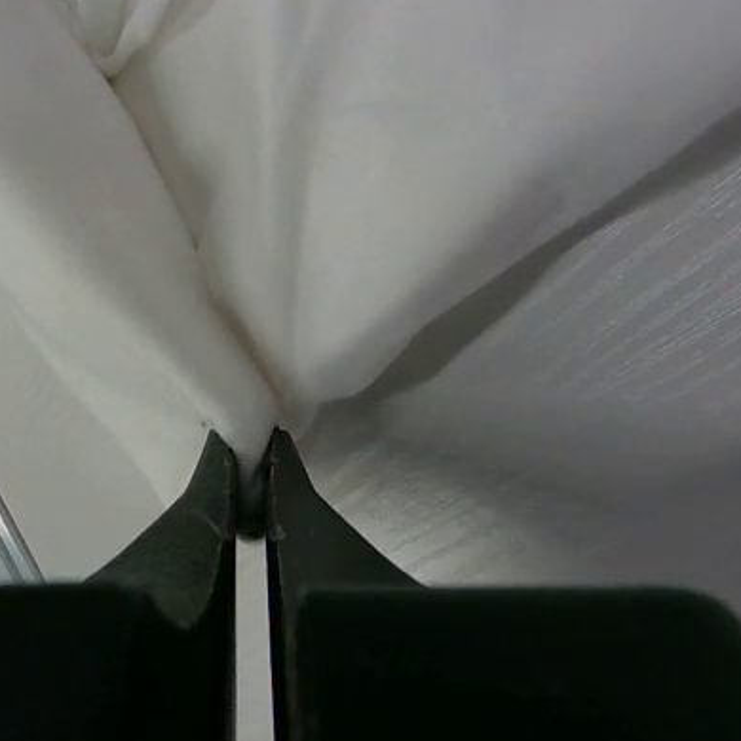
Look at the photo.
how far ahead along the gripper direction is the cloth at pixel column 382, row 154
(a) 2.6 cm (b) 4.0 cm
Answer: (a)
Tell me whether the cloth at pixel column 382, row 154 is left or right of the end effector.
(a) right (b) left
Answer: (a)
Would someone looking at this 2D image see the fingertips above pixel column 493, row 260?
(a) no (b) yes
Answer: (a)
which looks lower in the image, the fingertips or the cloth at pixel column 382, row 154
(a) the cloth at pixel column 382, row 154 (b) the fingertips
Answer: (b)
